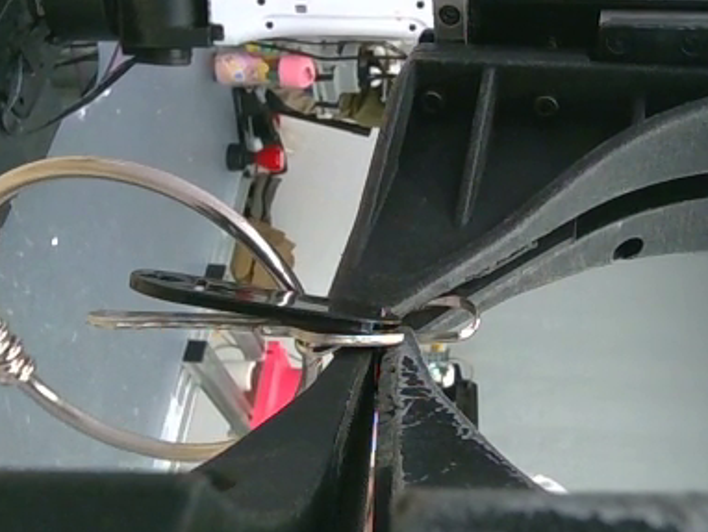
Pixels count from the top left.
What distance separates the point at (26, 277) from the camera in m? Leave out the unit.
0.594
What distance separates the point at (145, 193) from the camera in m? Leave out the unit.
0.791
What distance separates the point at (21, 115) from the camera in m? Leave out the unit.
0.568
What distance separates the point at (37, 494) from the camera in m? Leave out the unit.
0.034
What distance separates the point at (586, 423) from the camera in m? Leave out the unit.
2.969
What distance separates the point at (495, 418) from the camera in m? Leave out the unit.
3.011
